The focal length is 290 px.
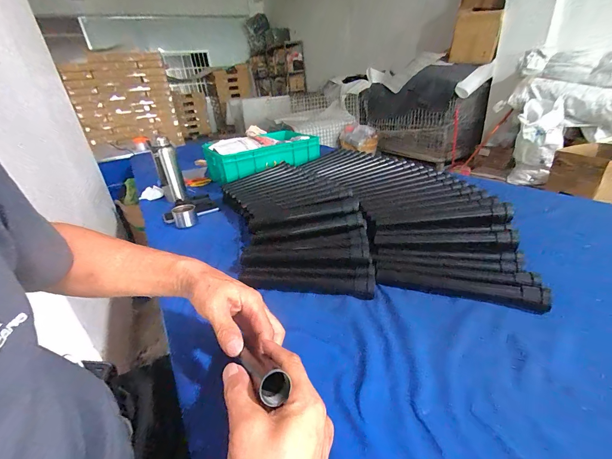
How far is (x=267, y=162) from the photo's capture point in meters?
1.047

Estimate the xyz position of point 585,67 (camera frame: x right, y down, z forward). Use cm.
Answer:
(190.6, -111.1, 193.3)

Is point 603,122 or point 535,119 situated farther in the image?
point 535,119

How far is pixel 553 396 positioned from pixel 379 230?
35.0cm

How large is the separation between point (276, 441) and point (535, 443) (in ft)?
0.870

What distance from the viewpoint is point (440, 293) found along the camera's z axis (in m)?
0.466

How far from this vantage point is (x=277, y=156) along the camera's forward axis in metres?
1.047

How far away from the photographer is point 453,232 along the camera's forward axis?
547 millimetres

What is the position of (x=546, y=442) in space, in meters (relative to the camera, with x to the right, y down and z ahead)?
(0.234, 0.207, 0.278)

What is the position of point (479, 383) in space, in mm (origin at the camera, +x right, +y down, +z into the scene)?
(204, 180, 335)

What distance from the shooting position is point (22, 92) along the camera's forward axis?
107.5 cm

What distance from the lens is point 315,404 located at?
0.689 feet

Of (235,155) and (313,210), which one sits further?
(235,155)

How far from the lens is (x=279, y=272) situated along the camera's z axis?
539mm

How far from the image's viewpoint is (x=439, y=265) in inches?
19.92

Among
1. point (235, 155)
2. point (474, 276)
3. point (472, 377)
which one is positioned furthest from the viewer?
point (235, 155)

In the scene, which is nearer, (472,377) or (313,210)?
(472,377)

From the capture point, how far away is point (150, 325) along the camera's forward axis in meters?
1.387

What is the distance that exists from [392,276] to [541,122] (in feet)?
8.064

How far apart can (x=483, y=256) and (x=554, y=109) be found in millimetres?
2314

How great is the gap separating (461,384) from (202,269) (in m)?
0.341

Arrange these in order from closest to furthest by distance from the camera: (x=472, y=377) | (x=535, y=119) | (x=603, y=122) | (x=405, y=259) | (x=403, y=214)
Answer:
(x=472, y=377) → (x=405, y=259) → (x=403, y=214) → (x=603, y=122) → (x=535, y=119)

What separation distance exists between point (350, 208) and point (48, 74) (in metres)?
1.475
